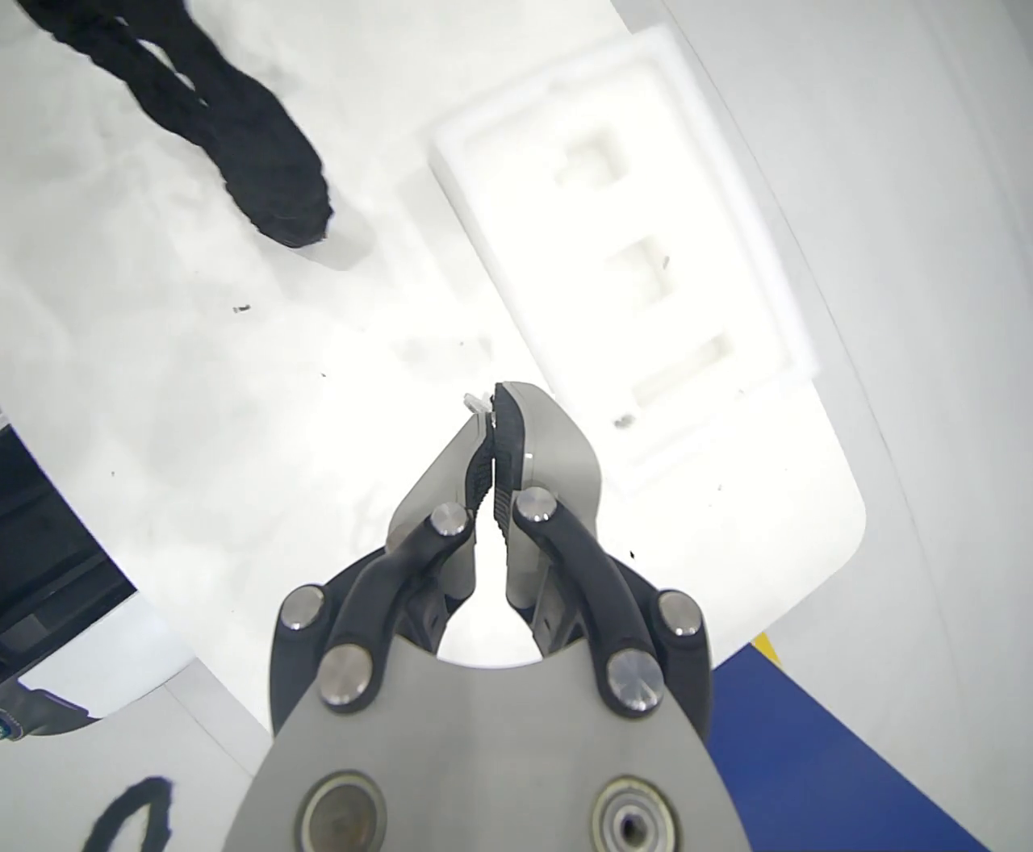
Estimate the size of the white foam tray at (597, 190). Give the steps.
Physical size ~ 30.6 cm
Opposite edges: (536, 74), (726, 425)
Apparent size = sqrt((726 - 536)**2 + (425 - 74)**2) = 399 px
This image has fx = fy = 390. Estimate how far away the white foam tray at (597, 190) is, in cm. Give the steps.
Depth = focal length * physical size / apparent size = 390 * 30.6 / 399 = 29.9 cm
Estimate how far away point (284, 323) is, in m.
0.30
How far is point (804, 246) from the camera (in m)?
0.99
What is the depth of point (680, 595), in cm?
7.3
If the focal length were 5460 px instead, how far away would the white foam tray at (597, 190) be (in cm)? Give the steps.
Depth = focal length * physical size / apparent size = 5460 * 30.6 / 399 = 418.7 cm
